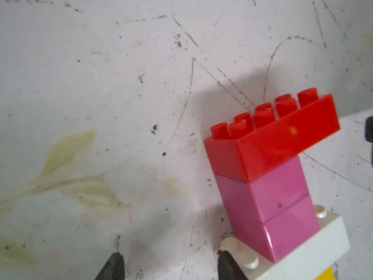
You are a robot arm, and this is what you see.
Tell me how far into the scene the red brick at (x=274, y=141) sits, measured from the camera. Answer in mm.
104 millimetres
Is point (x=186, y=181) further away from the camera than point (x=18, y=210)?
yep
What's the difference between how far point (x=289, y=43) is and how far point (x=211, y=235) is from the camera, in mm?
24 millimetres
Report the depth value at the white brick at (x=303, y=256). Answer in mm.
109 millimetres
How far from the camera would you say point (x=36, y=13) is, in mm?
94 millimetres
